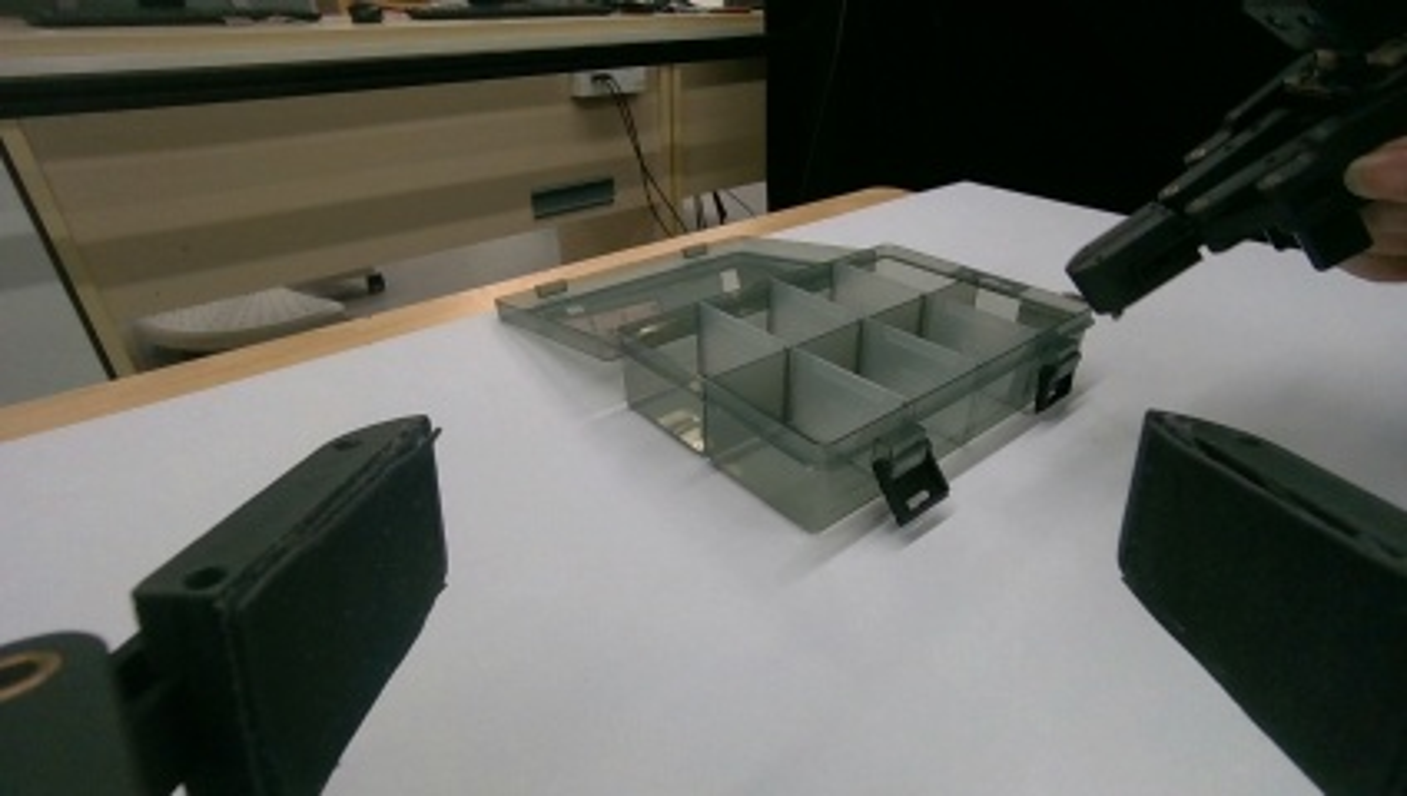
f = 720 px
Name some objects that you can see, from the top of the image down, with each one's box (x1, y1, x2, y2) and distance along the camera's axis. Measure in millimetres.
white power outlet: [571, 66, 647, 100]; 1523 mm
clear plastic compartment box: [498, 239, 1092, 531]; 293 mm

